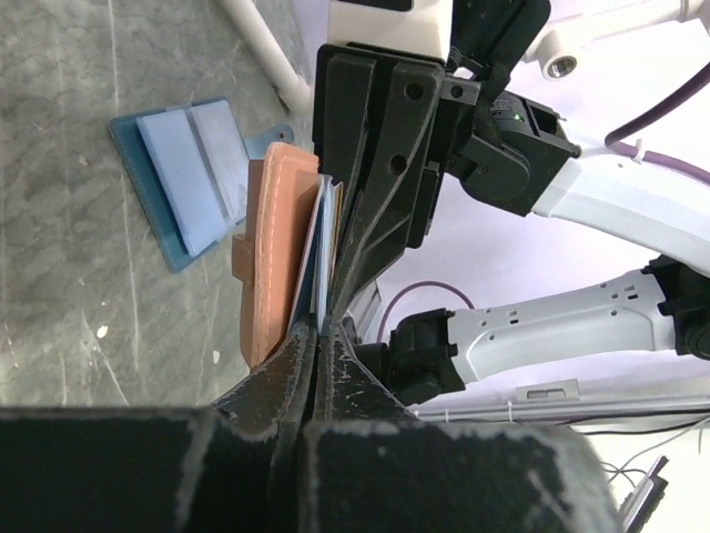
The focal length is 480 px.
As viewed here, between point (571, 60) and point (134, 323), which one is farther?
point (571, 60)

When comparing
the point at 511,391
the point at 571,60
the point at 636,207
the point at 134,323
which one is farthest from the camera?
the point at 511,391

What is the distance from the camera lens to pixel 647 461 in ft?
2.636

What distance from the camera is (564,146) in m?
0.312

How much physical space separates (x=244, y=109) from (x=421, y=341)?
0.293 metres

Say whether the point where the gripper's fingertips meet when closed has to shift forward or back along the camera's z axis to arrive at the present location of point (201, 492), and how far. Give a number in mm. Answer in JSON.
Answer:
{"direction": "back", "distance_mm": 115}

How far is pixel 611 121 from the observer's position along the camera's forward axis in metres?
0.669

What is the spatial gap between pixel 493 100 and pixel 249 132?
0.812 feet

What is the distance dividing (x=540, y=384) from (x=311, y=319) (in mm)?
808

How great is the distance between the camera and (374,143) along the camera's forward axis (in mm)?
226

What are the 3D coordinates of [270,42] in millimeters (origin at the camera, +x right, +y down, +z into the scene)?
(-88, -230, 490)

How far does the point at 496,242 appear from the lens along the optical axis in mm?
756

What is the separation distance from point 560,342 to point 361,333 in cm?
30.2

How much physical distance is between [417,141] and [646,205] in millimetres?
215

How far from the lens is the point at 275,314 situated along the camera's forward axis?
0.417ft

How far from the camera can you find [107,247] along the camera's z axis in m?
0.266

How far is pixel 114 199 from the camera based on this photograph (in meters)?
0.278

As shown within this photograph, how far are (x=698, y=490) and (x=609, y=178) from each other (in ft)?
2.706

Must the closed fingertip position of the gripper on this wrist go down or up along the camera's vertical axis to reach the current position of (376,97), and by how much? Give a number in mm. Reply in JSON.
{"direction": "up", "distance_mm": 96}

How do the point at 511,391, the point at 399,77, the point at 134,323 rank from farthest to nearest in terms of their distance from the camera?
the point at 511,391 → the point at 134,323 → the point at 399,77

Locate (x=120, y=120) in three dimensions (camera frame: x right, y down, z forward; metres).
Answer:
(-0.144, -0.090, 0.289)

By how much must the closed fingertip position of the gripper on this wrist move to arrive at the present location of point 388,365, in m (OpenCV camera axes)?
(0.046, 0.088, 0.364)

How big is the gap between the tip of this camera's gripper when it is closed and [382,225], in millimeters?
109

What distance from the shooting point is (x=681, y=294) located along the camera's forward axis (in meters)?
0.408

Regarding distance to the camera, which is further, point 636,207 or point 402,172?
point 636,207

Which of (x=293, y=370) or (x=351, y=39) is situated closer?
(x=293, y=370)

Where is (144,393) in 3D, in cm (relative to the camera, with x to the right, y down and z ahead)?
(-12.3, 7.4, 27.5)
